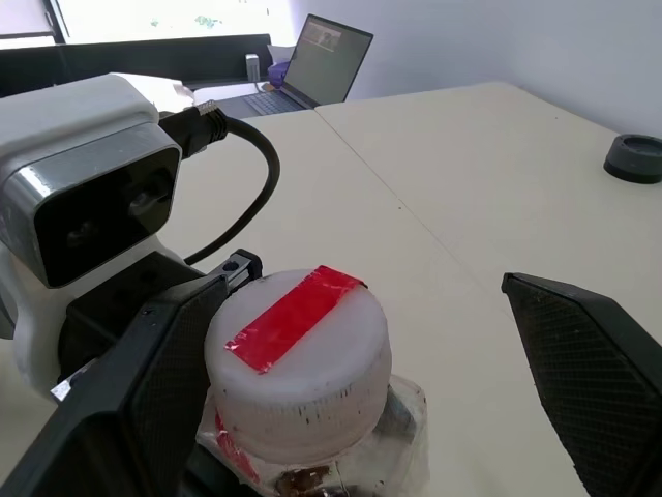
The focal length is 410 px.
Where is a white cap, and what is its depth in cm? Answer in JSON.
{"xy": [300, 413], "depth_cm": 7.6}
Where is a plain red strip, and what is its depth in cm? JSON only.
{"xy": [265, 341], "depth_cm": 8.5}
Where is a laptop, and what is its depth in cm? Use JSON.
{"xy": [332, 49], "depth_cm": 92.1}
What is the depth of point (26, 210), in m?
0.09
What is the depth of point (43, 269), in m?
0.10
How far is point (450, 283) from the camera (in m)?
0.35
